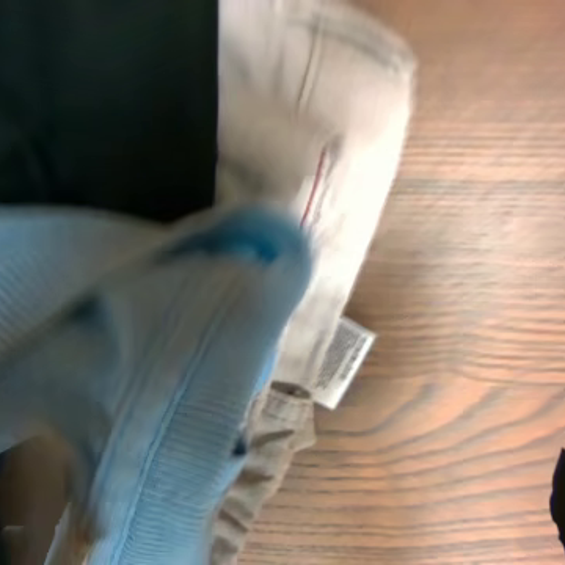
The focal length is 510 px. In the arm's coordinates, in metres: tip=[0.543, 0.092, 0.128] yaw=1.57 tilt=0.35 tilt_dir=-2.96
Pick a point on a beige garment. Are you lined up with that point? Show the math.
Beige garment: pixel (317, 65)
Where the gripper would land: (327, 350)
Gap right in the picture ≈ -0.004 m
Gap up in the picture ≈ 0.096 m
Picture right, in the arm's axes = (cos(yaw), sin(yaw)) = (cos(1.57), sin(1.57)) = (0.001, 1.000)
Picture up, in the arm's axes = (-sin(yaw), cos(yaw)) = (-1.000, 0.001)
Move = gap right × picture right + gap up × picture up = -0.004 × (0.001, 1.000) + 0.096 × (-1.000, 0.001) = (-0.096, -0.004) m
Target = tip + move = (0.543, 0.092) + (-0.096, -0.004) = (0.447, 0.088) m
Length of the move = √((-0.096)² + (-0.004)²) = 0.096 m
Lined up (within 0.02 m)? 0.096 ≥ 0.02, so no
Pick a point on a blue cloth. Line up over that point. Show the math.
Blue cloth: pixel (21, 320)
Where the gripper would land: (327, 350)
Gap right in the picture ≈ -0.065 m
Gap up in the picture ≈ 0.023 m
Picture right, in the arm's axes = (cos(yaw), sin(yaw)) = (cos(1.57), sin(1.57)) = (0.001, 1.000)
Picture up, in the arm's axes = (-sin(yaw), cos(yaw)) = (-1.000, 0.001)
Move = gap right × picture right + gap up × picture up = -0.065 × (0.001, 1.000) + 0.023 × (-1.000, 0.001) = (-0.023, -0.065) m
Target = tip + move = (0.543, 0.092) + (-0.023, -0.065) = (0.520, 0.027) m
Length of the move = √((-0.023)² + (-0.065)²) = 0.069 m
Lined up before moving (within 0.02 m)? 0.069 ≥ 0.02, so no
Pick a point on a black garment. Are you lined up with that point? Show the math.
Black garment: pixel (7, 101)
Where the gripper would land: (327, 350)
Gap right in the picture ≈ -0.084 m
Gap up in the picture ≈ 0.077 m
Picture right, in the arm's axes = (cos(yaw), sin(yaw)) = (cos(1.57), sin(1.57)) = (0.001, 1.000)
Picture up, in the arm's axes = (-sin(yaw), cos(yaw)) = (-1.000, 0.001)
Move = gap right × picture right + gap up × picture up = -0.084 × (0.001, 1.000) + 0.077 × (-1.000, 0.001) = (-0.077, -0.084) m
Target = tip + move = (0.543, 0.092) + (-0.077, -0.084) = (0.466, 0.008) m
Length of the move = √((-0.077)² + (-0.084)²) = 0.114 m
Lined up (within 0.02 m)? 0.114 ≥ 0.02, so no
